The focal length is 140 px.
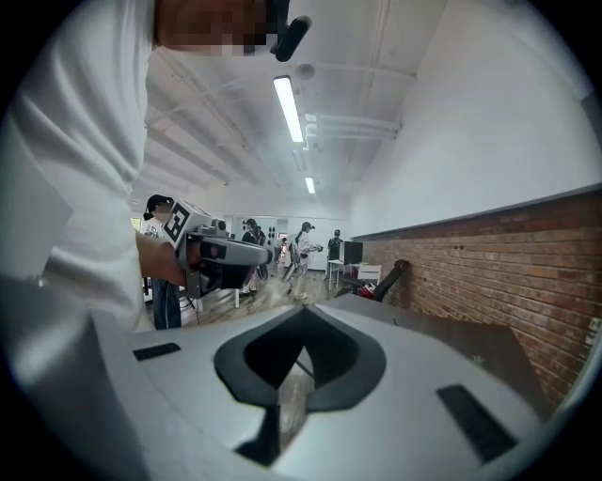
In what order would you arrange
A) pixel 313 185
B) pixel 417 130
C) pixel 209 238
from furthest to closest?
pixel 313 185, pixel 417 130, pixel 209 238

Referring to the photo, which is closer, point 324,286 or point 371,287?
point 371,287

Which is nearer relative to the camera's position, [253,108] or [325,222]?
[253,108]

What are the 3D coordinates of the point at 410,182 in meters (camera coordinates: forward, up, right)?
(1.395, 0.640, 1.262)

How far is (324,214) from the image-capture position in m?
5.549

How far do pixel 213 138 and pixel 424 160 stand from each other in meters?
4.528

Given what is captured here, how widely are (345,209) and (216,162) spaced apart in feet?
16.886

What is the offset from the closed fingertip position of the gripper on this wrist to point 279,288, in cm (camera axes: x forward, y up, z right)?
(335.8, -128.8, -61.8)

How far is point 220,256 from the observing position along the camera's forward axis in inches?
7.64

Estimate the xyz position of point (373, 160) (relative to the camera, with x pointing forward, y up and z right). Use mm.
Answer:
(2681, 1658, 1507)

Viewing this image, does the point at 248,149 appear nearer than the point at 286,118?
No

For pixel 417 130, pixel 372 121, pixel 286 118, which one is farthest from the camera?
pixel 286 118

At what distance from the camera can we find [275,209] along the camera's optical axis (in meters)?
5.851

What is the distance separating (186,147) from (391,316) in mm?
5830

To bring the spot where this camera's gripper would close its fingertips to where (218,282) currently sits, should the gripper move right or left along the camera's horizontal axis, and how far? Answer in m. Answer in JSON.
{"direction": "left", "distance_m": 0.153}

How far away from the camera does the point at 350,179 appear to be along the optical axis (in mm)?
4178

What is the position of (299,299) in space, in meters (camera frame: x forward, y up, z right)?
(2.867, -1.338, -0.101)

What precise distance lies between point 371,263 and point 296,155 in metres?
2.838

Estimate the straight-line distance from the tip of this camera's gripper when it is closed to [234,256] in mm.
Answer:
134

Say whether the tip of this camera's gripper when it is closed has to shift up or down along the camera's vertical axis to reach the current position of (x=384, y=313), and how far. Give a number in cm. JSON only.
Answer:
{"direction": "down", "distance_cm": 44.0}

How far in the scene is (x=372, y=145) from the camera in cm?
239.6

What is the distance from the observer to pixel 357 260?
3.045 meters

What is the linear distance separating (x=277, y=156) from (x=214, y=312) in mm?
4136

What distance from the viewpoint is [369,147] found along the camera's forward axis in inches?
97.26

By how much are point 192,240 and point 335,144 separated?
331.8 cm

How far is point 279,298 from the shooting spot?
283.9 centimetres

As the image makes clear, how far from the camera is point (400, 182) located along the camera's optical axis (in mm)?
1655
